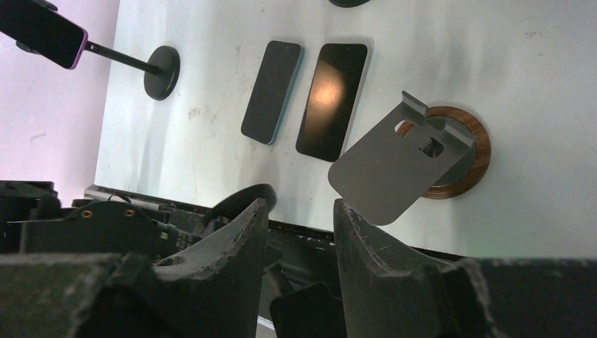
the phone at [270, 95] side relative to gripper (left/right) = left
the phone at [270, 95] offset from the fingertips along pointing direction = 27.9 centimeters
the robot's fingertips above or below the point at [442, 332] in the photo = above
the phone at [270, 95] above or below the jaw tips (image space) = above
